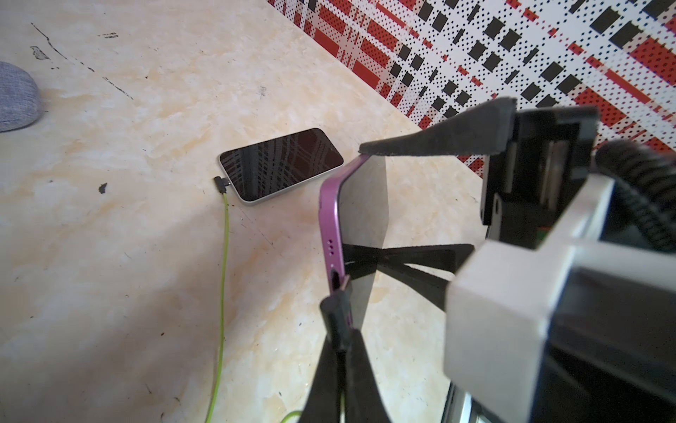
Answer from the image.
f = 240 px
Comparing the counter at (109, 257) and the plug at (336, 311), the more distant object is the counter.
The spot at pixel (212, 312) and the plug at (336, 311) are 177 mm apart.
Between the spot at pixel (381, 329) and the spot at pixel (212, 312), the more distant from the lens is the spot at pixel (381, 329).
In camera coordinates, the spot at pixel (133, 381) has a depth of 169 mm.
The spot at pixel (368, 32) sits 483 mm from the camera.
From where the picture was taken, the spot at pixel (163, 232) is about 220 mm away.
